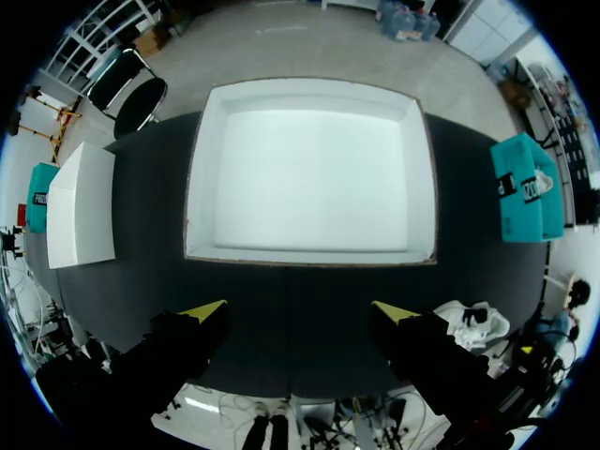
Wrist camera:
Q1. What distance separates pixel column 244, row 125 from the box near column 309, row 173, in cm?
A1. Close to 17.2 cm.

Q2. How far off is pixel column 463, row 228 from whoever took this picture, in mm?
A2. Pixel column 463, row 228 sits about 349 mm away.

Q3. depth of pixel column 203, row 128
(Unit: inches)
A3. Maybe 10.2 in.

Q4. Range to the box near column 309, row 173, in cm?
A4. It's about 34.9 cm away.

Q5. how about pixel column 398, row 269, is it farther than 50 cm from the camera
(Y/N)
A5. N

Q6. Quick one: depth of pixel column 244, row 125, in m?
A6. Estimated at 0.349 m.

